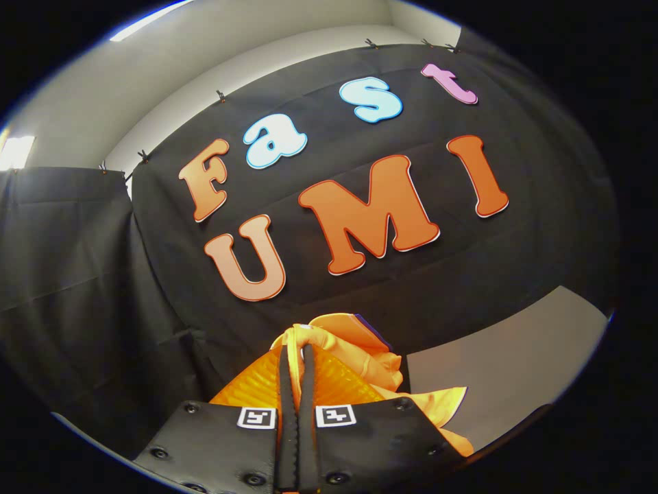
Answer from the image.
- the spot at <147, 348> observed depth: 627 millimetres
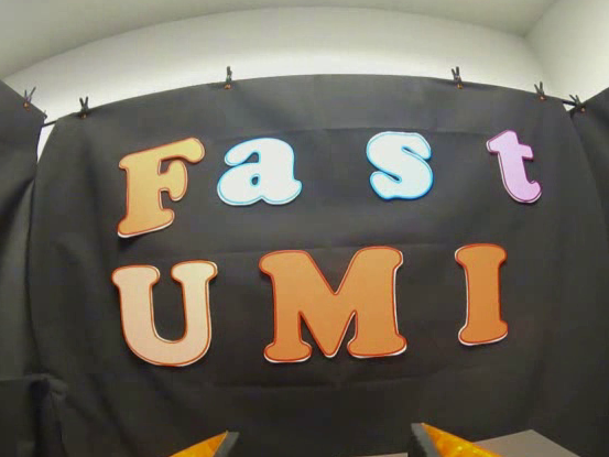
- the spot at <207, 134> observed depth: 1199 millimetres
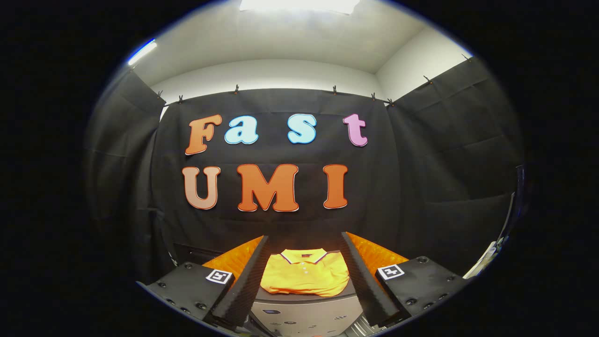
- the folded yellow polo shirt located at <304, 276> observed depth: 342 millimetres
